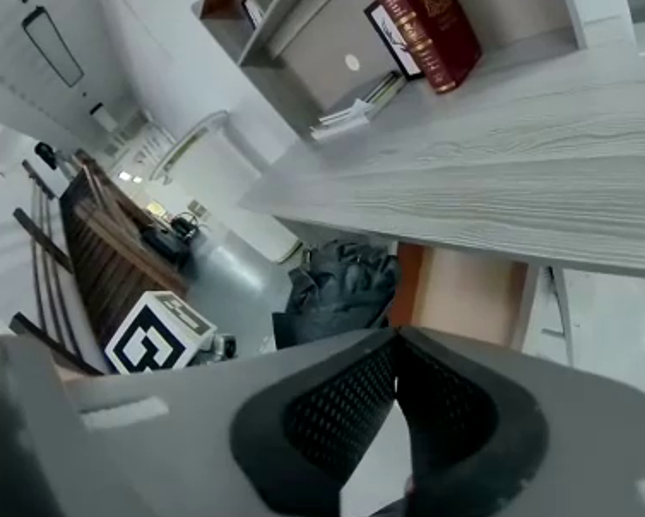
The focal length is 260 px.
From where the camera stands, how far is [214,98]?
4.793ft

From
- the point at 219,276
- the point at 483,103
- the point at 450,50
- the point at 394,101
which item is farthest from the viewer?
the point at 219,276

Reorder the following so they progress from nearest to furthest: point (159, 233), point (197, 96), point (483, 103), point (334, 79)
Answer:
point (483, 103)
point (334, 79)
point (197, 96)
point (159, 233)

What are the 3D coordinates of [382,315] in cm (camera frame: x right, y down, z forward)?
(5.0, 5.1, 22.5)

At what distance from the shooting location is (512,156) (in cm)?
17.1

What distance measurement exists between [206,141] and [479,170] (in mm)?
1250

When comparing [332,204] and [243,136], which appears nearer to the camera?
[332,204]

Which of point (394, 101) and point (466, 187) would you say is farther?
point (394, 101)

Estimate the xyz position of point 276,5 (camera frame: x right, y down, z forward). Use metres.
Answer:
(-0.151, -0.563, 0.440)

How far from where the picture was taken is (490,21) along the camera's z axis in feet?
0.907

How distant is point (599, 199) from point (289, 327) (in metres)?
0.250

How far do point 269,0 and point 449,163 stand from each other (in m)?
0.640

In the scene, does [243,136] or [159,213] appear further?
[159,213]

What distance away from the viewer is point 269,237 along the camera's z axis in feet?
4.545

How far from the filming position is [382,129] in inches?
16.82

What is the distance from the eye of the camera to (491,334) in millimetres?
263

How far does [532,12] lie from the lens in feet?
0.690

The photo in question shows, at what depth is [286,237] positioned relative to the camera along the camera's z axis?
55.46 inches

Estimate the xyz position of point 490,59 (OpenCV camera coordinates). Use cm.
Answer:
(28.0, -34.9, 30.0)

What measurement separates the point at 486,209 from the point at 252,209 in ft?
2.103

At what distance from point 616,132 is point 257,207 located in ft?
2.316

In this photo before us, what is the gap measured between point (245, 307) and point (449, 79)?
1.531m

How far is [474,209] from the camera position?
6.94 inches
